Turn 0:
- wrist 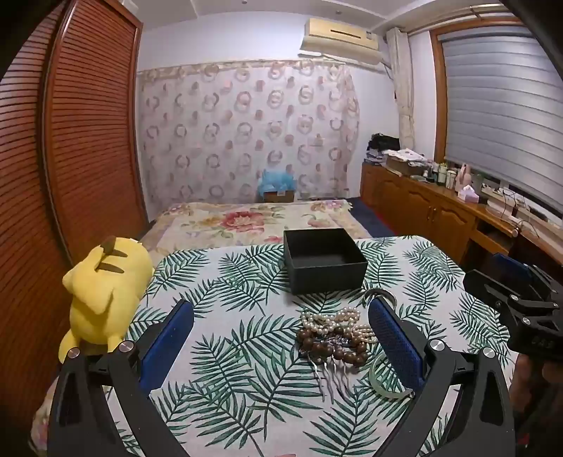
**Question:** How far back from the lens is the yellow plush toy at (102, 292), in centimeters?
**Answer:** 40

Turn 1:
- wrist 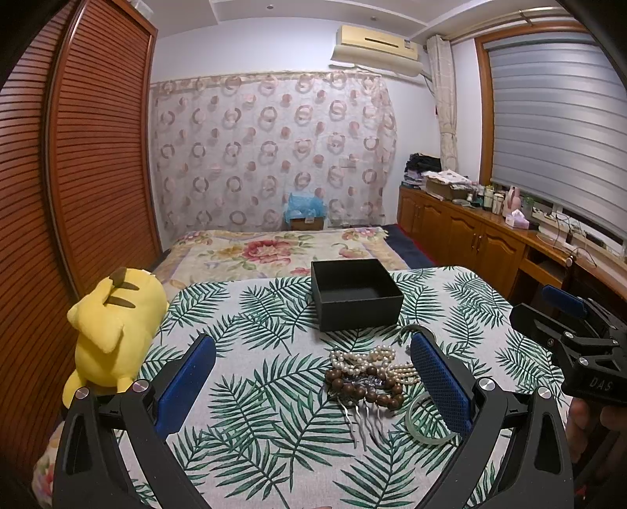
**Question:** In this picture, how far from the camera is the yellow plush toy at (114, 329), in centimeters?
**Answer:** 40

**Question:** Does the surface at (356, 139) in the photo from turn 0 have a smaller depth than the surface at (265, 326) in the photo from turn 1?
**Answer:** nope

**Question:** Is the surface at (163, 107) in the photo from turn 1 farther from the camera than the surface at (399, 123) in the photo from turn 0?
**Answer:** nope

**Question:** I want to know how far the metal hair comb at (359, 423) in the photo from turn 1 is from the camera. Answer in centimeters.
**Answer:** 22

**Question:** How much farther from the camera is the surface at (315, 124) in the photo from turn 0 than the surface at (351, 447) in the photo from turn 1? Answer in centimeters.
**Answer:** 178

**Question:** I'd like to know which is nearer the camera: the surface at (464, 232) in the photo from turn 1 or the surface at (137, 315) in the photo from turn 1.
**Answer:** surface at (137, 315) in the photo from turn 1

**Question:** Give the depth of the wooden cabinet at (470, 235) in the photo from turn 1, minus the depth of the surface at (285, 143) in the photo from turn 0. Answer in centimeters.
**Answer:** -65

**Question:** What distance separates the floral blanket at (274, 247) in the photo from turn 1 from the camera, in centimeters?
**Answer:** 135

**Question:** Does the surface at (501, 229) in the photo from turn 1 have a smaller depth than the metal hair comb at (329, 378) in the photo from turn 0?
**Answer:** nope

